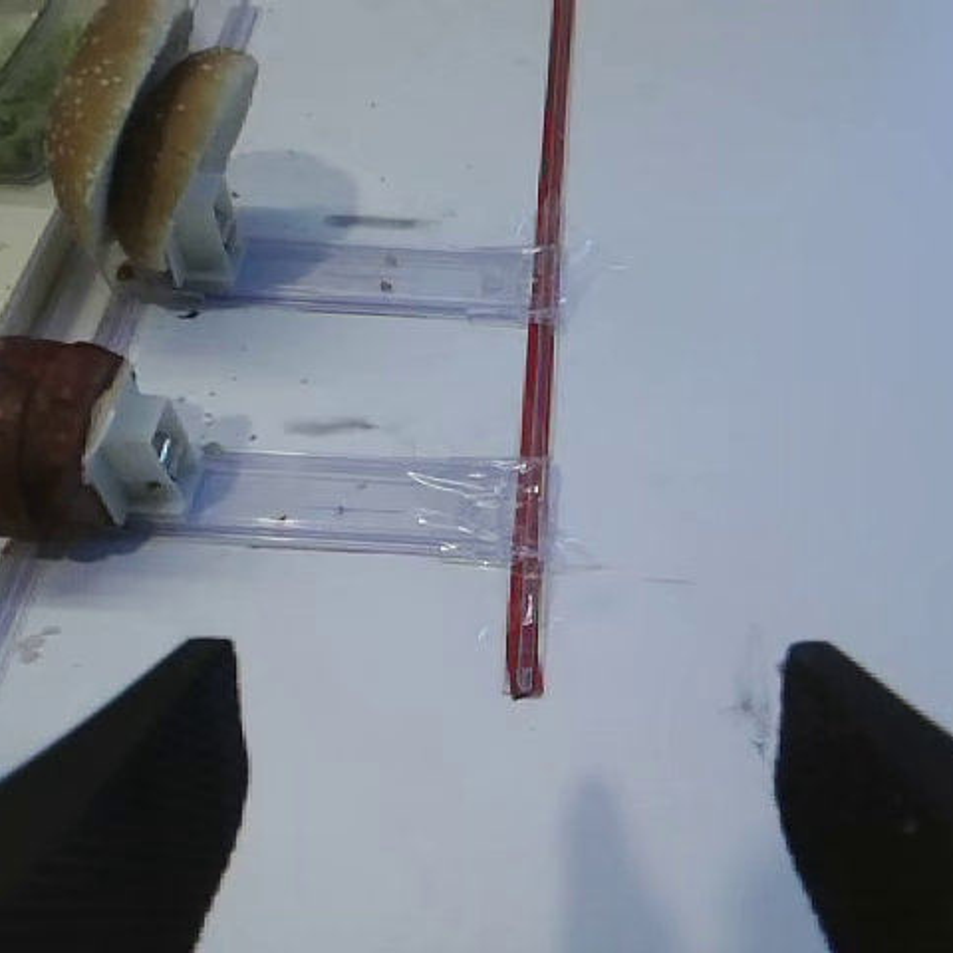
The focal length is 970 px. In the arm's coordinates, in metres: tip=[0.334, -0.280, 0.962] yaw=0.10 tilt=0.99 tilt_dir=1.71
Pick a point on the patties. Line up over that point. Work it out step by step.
Patties: at (6, 437)
Going straight down, the gripper lands at: (549, 935)
Error right in the image: about -0.150 m
Error up in the image: about 0.121 m
Image right, in the arm's axes = (cos(yaw), sin(yaw)) = (cos(0.10), sin(0.10)) = (0.995, 0.100)
Image up, in the arm's axes = (-sin(yaw), cos(yaw)) = (-0.100, 0.995)
Move = error right * image right + error up * image up = -0.150 * (0.995, 0.100) + 0.121 * (-0.100, 0.995) = (-0.161, 0.105) m
Target = tip + move = (0.334, -0.280) + (-0.161, 0.105) = (0.173, -0.175) m
Length of the move = sqrt((-0.161)^2 + 0.105^2) = 0.192 m
Lined up before moving (within 0.02 m)? 0.192 >= 0.02, so no
